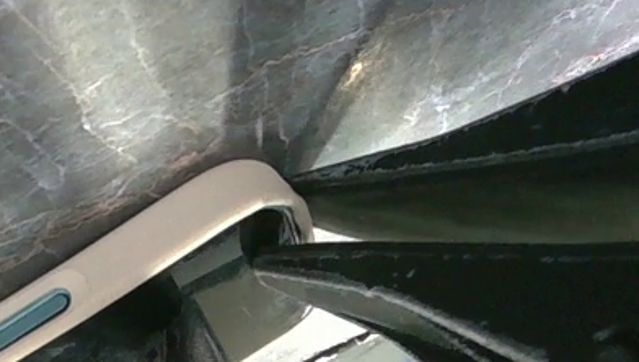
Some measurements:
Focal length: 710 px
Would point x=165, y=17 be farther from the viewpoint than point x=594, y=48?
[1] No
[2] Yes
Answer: [1] No
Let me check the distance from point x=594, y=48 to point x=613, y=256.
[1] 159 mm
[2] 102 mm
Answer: [2] 102 mm
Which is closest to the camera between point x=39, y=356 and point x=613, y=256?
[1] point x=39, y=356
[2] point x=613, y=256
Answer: [2] point x=613, y=256
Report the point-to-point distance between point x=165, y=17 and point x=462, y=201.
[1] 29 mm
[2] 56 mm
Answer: [2] 56 mm
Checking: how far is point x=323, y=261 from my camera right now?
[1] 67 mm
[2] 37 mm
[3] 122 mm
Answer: [3] 122 mm
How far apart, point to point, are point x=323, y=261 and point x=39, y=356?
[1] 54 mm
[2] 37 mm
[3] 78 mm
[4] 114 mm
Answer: [1] 54 mm
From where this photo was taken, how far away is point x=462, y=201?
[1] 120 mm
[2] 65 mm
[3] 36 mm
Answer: [1] 120 mm
